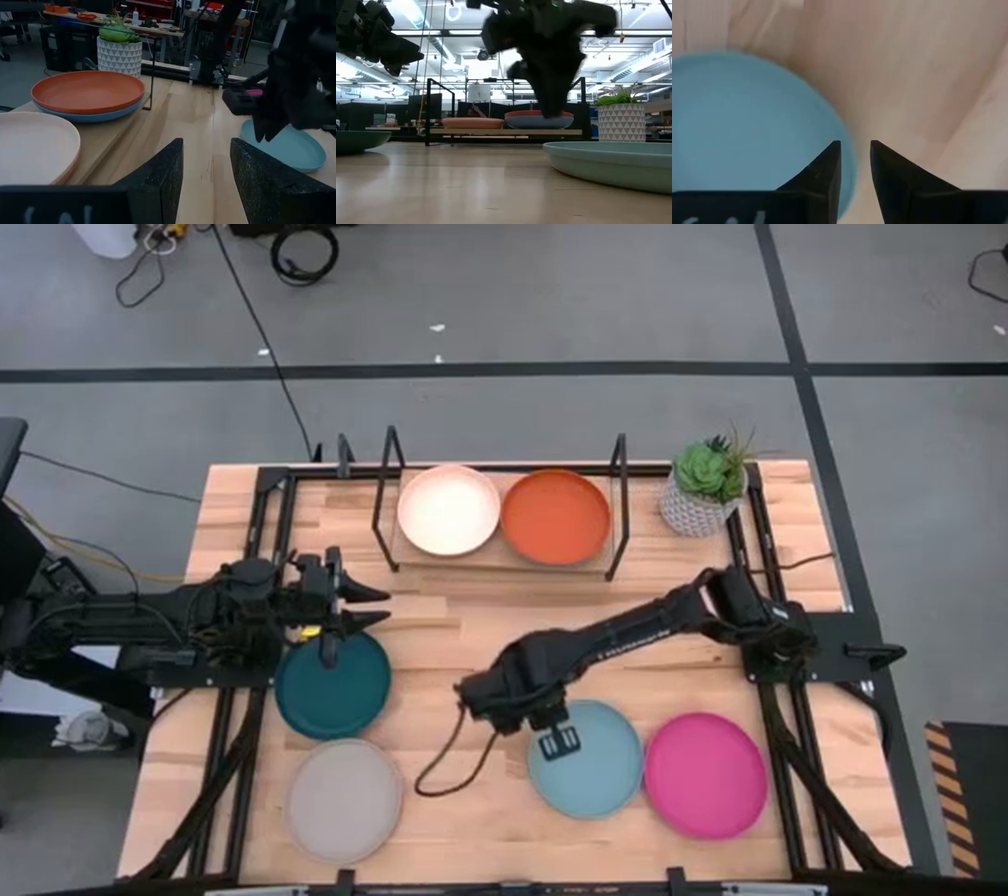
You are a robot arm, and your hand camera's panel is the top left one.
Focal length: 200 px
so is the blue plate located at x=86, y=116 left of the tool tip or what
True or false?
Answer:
true
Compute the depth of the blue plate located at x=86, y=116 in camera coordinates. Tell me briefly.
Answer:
Somewhere near 33.5 cm.
